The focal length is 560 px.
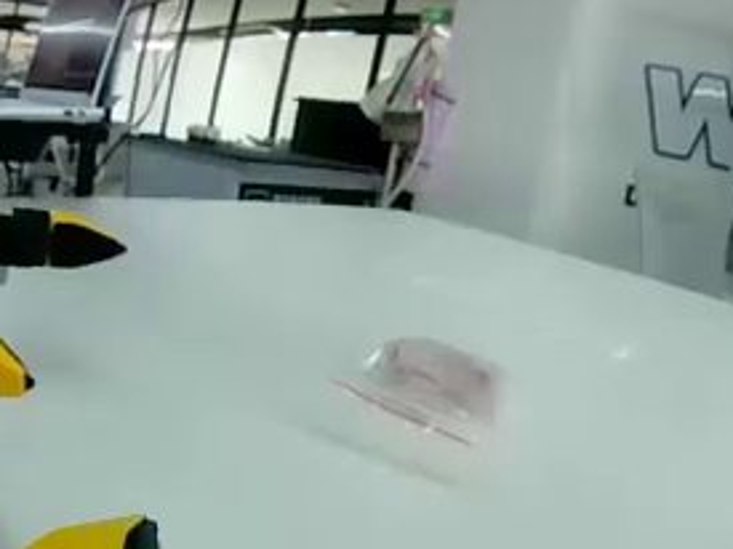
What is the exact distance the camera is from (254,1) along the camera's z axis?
513.8 cm

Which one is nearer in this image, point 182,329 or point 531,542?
point 531,542

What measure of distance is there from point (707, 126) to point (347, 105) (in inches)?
92.92

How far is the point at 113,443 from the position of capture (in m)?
0.232

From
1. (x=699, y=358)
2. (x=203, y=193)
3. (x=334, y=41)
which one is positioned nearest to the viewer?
(x=699, y=358)

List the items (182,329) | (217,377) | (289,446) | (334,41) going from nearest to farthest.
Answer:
(289,446) < (217,377) < (182,329) < (334,41)

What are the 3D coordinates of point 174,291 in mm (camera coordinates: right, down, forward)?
(-163, 14, 459)

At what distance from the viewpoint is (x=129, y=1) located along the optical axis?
27.00 inches

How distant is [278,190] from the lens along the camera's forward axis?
2.729m

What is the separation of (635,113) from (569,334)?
279.1 cm

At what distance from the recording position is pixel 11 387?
0.163 metres

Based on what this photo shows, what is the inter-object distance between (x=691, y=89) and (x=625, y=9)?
0.644m

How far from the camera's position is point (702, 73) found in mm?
2540

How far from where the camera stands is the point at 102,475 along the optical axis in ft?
0.680

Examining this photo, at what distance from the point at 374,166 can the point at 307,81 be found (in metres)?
1.679

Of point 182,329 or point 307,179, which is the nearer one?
point 182,329

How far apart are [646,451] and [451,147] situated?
3.124 meters

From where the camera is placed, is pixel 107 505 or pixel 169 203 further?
pixel 169 203

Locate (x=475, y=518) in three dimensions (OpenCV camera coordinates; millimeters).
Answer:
(44, 106, 224)

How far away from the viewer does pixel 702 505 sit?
0.240 m

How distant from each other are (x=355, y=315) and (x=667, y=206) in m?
1.545

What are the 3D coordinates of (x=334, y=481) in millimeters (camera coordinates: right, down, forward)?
(-16, 91, 239)

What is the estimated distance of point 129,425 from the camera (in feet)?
0.823
